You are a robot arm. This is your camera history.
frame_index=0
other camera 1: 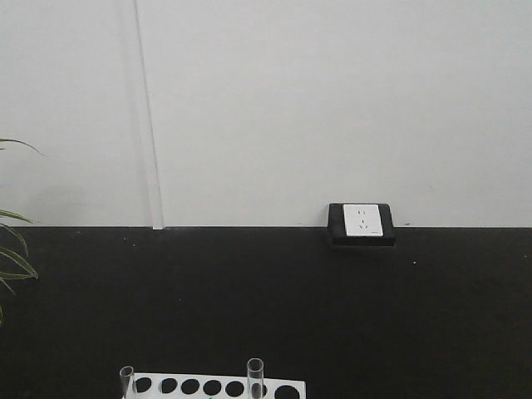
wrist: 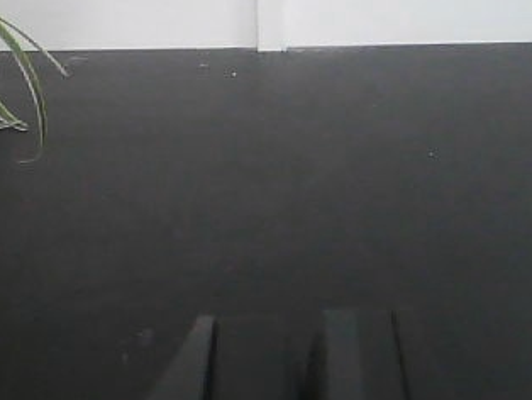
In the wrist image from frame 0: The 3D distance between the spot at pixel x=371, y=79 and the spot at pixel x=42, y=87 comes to 29.2 cm.
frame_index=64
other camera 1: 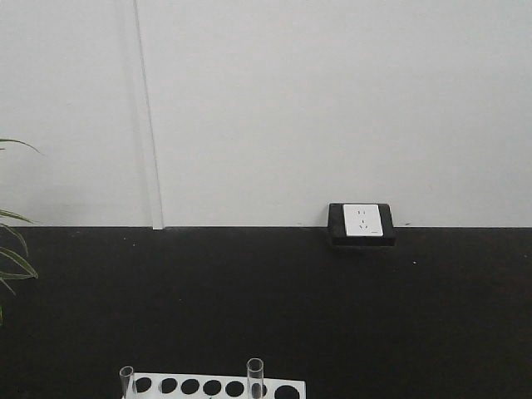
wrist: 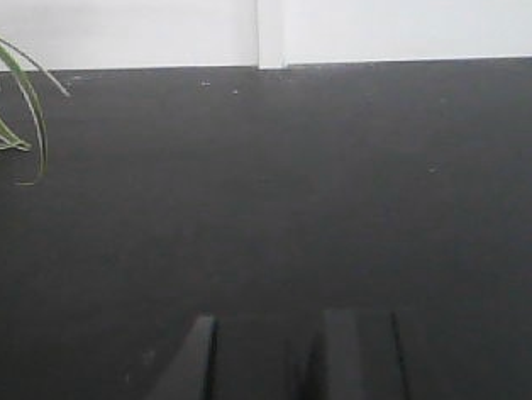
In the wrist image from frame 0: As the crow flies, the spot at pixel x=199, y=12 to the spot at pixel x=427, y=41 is 23.5 cm.
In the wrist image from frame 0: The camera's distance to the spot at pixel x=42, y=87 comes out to 74.3 cm.
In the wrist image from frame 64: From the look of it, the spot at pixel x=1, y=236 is 53.5 cm from the camera.
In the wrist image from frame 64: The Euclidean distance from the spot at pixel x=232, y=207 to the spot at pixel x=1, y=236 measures 14.7 cm.
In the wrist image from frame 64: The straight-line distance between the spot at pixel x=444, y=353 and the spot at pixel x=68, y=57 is 56.1 cm.
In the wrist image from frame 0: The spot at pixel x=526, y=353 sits 39.8 cm from the camera.
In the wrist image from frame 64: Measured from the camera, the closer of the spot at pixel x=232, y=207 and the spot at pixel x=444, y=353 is the spot at pixel x=444, y=353.
